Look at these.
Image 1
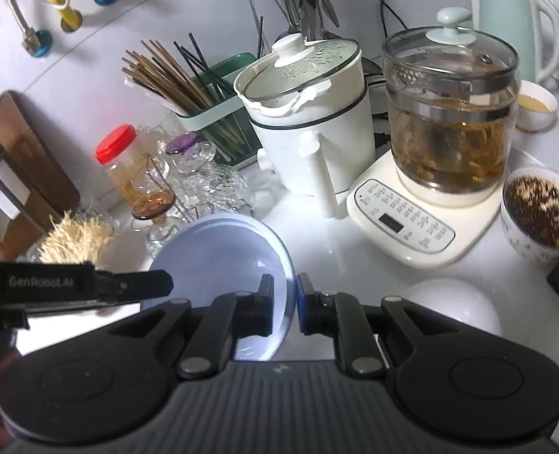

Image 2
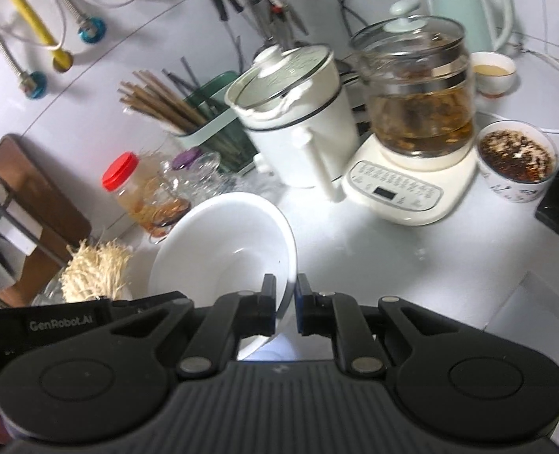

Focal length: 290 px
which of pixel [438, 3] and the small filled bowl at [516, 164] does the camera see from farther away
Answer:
pixel [438, 3]
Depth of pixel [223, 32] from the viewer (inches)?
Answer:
19.5 inches
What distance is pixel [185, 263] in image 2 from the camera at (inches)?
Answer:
7.6 inches
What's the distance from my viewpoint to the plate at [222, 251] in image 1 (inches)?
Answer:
7.7 inches
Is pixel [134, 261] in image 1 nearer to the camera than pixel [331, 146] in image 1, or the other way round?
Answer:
pixel [331, 146] in image 1
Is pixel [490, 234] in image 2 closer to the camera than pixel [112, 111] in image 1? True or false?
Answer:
true
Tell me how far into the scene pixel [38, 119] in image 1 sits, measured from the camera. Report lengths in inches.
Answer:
16.0 inches
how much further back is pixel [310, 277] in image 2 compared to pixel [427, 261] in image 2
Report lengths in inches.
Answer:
2.4 inches
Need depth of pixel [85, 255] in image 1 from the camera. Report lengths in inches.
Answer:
15.3 inches
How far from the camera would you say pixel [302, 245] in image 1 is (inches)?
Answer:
15.3 inches
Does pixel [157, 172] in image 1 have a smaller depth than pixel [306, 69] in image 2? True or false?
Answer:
false
